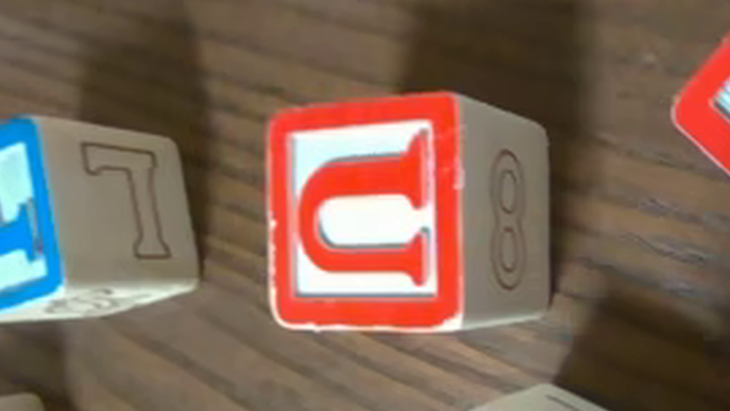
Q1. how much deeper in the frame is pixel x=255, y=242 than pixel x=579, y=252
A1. 1.4 inches

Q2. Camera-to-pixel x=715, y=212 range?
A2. 4.7 inches

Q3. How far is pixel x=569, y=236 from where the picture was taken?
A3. 5.2 inches

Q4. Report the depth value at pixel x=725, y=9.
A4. 4.8 inches

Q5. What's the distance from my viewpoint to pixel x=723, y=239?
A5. 4.7 inches

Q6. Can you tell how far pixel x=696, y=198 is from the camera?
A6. 4.8 inches

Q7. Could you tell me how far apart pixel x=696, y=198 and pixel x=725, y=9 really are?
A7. 1.1 inches

